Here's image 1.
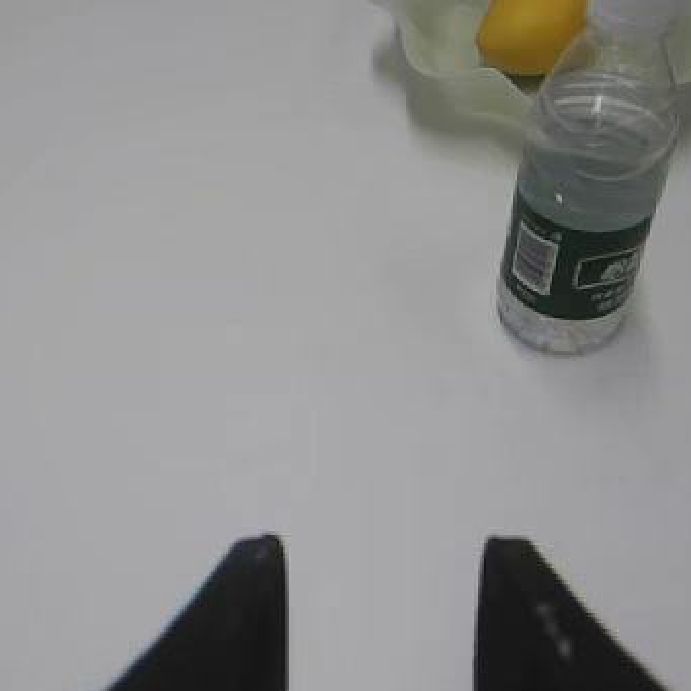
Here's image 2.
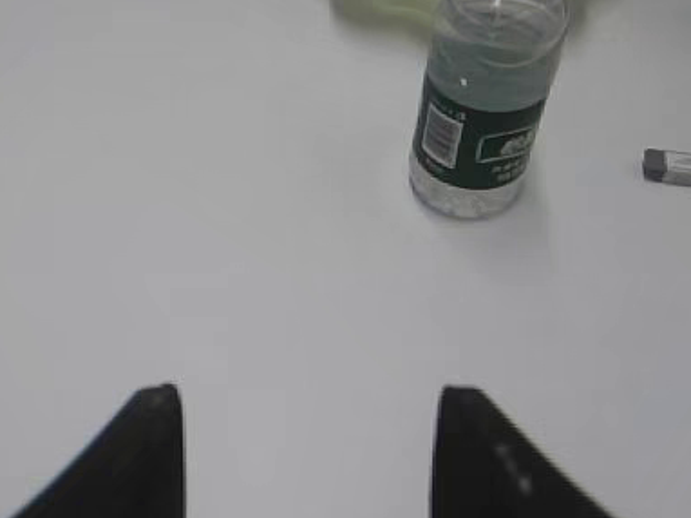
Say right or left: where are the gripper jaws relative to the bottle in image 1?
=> left
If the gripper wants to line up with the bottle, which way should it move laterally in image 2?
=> right
